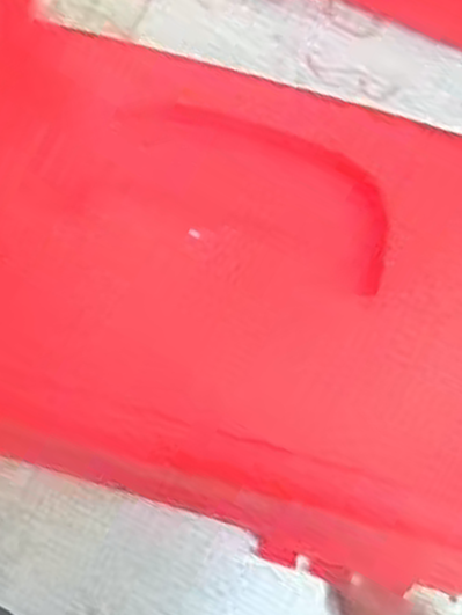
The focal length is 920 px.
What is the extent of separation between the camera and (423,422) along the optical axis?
1.234 ft

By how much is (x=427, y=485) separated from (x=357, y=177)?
13.2 centimetres

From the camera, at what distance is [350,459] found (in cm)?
38.3

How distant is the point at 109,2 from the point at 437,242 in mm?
238

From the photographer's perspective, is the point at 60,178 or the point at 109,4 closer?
the point at 60,178

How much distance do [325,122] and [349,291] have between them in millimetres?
75

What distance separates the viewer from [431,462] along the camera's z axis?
0.374 m

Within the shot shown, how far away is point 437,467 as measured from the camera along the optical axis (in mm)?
373

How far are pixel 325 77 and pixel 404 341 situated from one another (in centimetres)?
18.8

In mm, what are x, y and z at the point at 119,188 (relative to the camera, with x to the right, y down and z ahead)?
(-47, -50, 389)

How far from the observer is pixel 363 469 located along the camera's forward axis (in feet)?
1.252

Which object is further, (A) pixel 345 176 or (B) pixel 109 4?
(B) pixel 109 4

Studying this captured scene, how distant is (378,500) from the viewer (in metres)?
0.380

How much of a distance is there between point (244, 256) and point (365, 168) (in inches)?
2.54

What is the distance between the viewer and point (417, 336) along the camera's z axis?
0.383 metres

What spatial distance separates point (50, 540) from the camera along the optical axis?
1.366 feet

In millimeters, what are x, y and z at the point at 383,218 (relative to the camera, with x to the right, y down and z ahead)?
(64, -37, 396)

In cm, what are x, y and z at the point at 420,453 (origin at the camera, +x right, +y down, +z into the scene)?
(7.6, 5.9, 37.5)

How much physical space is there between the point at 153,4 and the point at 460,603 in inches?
13.76

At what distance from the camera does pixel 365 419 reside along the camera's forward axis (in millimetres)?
383

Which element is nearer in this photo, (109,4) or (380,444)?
(380,444)
